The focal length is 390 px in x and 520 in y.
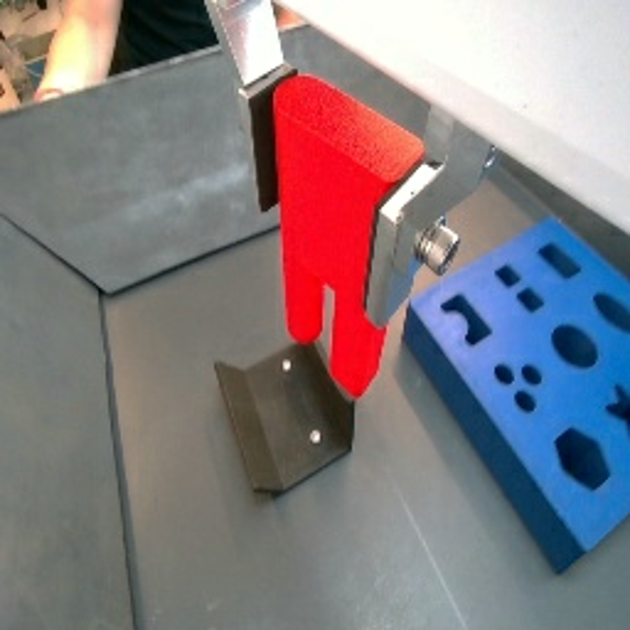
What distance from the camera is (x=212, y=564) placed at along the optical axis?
348mm

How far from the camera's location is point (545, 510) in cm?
32.1

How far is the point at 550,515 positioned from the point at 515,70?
344 millimetres

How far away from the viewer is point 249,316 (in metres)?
0.497

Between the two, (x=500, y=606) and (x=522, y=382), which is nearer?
(x=500, y=606)

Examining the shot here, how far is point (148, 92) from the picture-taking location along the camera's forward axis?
530mm

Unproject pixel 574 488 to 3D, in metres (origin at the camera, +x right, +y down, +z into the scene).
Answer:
(0.223, 0.109, 0.317)

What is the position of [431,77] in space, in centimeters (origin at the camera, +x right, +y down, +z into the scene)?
(2.4, -3.4, 7.3)

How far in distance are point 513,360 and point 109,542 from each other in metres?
0.405

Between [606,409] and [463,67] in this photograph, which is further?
[606,409]

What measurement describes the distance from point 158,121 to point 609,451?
1.939 feet

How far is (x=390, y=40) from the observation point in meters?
0.077

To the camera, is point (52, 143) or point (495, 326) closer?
point (495, 326)

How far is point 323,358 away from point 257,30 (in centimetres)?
28.5

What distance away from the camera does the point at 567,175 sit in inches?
2.41

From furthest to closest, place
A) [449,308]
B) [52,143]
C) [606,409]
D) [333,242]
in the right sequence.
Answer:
[52,143]
[449,308]
[606,409]
[333,242]

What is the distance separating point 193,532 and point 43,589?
0.387 ft

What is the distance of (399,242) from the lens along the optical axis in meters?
0.108

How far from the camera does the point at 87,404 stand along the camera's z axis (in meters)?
0.409

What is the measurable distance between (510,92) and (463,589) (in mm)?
350

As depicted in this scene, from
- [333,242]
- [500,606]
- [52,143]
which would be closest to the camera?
[333,242]

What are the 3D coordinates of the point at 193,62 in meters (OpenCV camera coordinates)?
(-0.164, -0.270, 0.544)

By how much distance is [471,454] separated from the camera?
38.9cm
